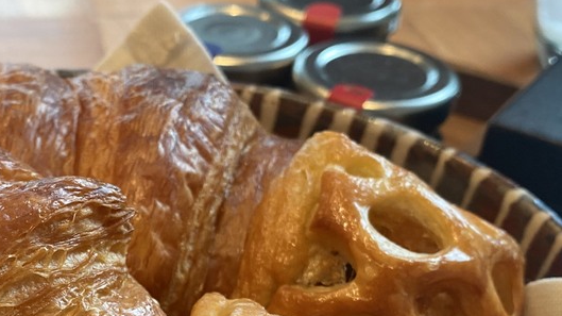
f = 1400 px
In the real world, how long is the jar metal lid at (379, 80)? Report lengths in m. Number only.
0.050
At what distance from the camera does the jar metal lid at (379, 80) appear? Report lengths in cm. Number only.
42.0
